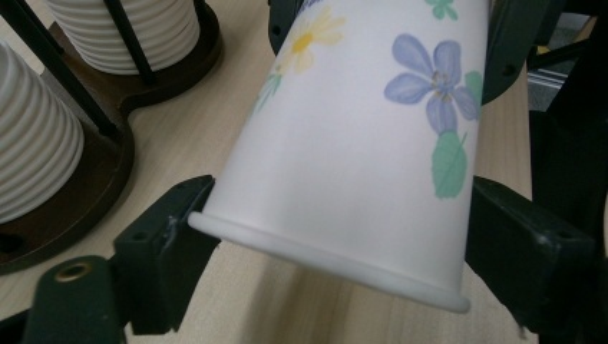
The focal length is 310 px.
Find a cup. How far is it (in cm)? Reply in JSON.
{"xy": [359, 144], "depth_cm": 5.2}
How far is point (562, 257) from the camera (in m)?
0.06
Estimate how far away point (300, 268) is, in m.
0.14
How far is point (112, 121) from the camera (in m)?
0.17
